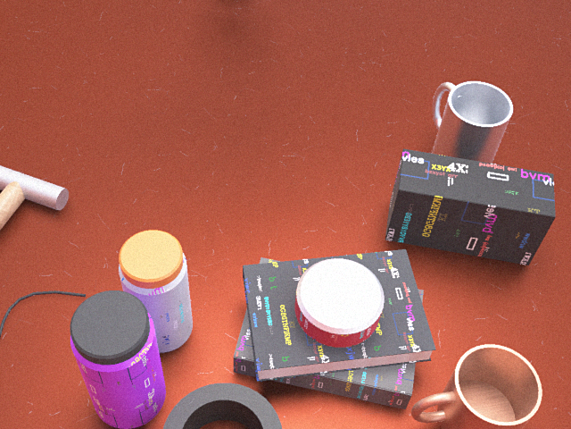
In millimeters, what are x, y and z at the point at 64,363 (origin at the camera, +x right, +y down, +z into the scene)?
(-225, 151, 754)

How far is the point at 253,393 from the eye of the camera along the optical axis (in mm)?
692

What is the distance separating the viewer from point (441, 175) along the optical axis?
0.809m

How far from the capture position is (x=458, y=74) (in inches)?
41.39

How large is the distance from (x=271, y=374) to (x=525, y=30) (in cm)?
70.3

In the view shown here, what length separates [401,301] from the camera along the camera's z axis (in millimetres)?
749

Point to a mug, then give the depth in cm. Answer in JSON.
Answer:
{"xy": [474, 109], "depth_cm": 91.1}

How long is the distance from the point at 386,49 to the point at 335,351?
1.742ft

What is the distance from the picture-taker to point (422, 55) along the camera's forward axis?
107.2 centimetres

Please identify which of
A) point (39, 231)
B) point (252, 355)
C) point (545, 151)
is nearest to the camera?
point (252, 355)

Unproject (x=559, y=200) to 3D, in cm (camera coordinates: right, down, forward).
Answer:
(34.0, -1.7, 91.8)

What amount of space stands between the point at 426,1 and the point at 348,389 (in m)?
0.675

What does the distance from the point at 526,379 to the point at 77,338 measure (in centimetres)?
41.5

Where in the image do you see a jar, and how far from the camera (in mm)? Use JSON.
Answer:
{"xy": [159, 284], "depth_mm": 664}

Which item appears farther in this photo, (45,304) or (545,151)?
(545,151)

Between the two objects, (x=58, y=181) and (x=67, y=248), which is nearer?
(x=67, y=248)

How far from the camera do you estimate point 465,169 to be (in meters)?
0.816

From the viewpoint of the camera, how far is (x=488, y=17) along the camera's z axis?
1.135 m

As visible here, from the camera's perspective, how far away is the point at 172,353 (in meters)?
0.766
